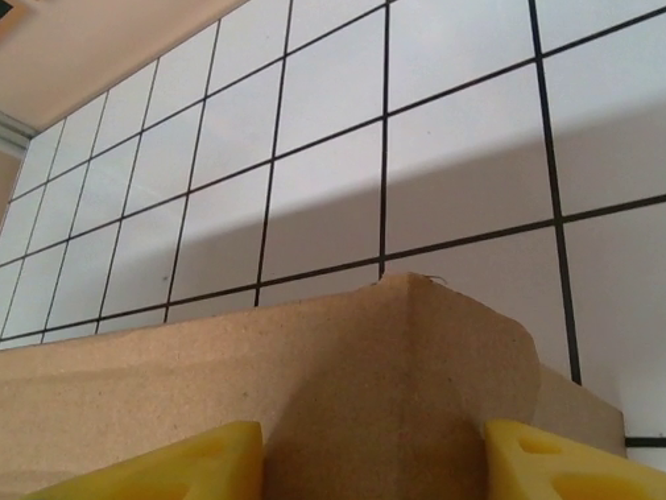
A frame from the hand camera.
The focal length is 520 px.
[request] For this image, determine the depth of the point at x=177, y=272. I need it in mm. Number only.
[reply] 424
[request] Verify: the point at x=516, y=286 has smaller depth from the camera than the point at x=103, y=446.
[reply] No.
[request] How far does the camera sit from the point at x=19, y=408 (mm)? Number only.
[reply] 160
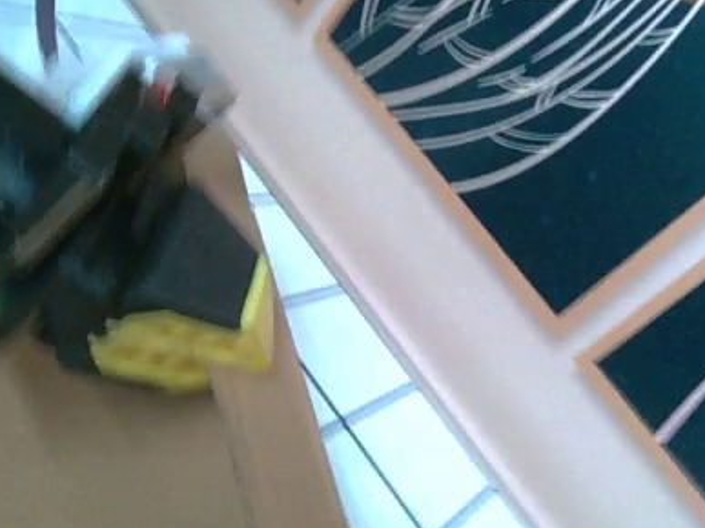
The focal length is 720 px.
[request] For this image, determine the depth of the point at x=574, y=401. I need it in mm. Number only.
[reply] 535
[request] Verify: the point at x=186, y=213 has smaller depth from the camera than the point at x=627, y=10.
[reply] Yes.
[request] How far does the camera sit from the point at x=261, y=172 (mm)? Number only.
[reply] 653
